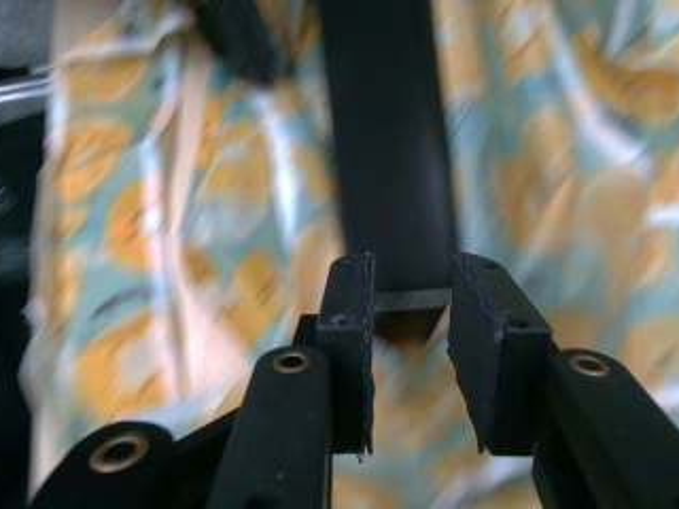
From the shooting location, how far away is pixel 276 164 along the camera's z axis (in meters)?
0.21

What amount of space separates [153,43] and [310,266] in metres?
0.16

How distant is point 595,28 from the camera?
0.688ft

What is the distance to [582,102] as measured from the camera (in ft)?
0.66

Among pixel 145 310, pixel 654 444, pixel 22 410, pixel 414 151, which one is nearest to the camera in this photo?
pixel 654 444

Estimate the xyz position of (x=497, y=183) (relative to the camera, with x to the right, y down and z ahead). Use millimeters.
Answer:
(67, -30, 192)

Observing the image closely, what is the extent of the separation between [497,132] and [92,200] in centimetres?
18.3

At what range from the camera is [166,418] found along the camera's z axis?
17.0cm

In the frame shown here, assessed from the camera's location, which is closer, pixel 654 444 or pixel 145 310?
pixel 654 444

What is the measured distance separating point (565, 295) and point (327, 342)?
13.7 cm

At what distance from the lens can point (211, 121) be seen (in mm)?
227

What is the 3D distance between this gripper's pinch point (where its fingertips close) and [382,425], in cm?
7.7

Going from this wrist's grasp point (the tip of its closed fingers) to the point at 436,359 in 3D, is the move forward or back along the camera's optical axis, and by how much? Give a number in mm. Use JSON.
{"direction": "forward", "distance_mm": 59}

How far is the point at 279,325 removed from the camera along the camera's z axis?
182 millimetres

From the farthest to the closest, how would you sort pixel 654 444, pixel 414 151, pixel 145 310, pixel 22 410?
pixel 22 410 > pixel 145 310 > pixel 414 151 > pixel 654 444

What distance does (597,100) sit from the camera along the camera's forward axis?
20.1cm

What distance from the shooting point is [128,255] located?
20.0cm

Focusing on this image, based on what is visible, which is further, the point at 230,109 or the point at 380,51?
the point at 230,109

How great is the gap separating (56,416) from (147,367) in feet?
0.12

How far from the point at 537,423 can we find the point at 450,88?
168mm

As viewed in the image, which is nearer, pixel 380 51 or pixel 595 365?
pixel 595 365

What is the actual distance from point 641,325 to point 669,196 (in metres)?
0.06

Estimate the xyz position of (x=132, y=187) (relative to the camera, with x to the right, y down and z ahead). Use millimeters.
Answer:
(-93, -30, 214)

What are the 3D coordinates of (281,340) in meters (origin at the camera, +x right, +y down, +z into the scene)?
(-0.022, 0.033, 0.180)

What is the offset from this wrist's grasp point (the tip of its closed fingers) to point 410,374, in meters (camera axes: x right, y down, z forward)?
(0.011, 0.038, 0.058)

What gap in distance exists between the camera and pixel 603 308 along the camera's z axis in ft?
0.57

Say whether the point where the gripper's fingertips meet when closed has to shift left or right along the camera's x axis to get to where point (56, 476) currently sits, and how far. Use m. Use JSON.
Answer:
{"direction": "left", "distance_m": 0.048}
